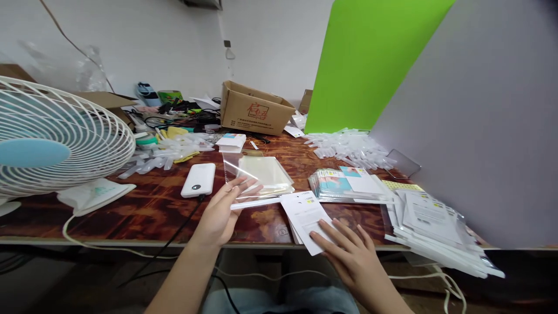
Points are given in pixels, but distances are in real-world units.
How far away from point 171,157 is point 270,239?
0.463 meters

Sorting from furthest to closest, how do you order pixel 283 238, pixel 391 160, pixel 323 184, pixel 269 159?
pixel 391 160 > pixel 269 159 > pixel 323 184 > pixel 283 238

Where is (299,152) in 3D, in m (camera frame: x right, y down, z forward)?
(0.098, -0.036, 0.608)

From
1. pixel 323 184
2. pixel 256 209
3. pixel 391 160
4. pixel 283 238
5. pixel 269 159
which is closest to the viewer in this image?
pixel 283 238

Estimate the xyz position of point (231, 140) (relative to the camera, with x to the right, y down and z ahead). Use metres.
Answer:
(-0.199, -0.104, 0.589)

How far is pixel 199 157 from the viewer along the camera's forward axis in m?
0.516

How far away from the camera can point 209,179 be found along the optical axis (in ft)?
1.288

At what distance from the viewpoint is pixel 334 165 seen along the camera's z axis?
0.541 meters

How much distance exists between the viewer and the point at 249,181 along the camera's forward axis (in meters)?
0.280

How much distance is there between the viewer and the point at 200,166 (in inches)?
16.83

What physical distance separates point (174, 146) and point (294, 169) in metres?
0.460

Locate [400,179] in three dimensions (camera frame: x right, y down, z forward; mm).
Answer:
(448, 102, 500)

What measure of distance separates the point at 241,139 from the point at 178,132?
0.254 meters

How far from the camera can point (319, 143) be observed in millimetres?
682

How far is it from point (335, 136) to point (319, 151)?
18.5cm

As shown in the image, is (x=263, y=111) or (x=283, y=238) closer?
(x=283, y=238)

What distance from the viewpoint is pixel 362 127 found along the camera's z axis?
0.716 metres

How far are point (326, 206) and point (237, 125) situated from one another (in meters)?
0.557

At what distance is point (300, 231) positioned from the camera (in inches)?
10.63

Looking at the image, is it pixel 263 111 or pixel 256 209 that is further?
pixel 263 111

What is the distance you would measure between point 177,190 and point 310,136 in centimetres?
65.5

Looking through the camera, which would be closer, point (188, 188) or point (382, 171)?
point (188, 188)

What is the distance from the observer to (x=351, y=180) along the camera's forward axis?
0.406 metres
